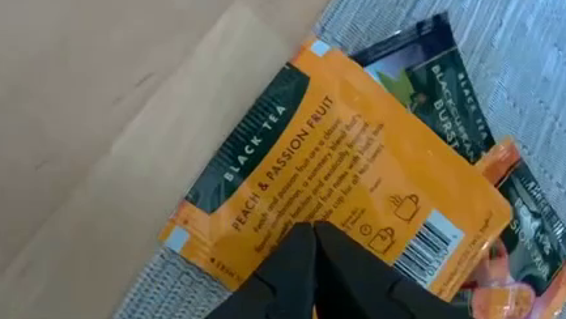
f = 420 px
**Estimate the camera's range to the orange sachet at (x=337, y=174).**
4.2 in from the camera.

**How far off is the dark sachet at (x=442, y=69) from whoever took this picture?**
Depth: 5.4 in.

**Report the depth value at the spot at pixel (x=66, y=60).**
Approximately 3.5 in.

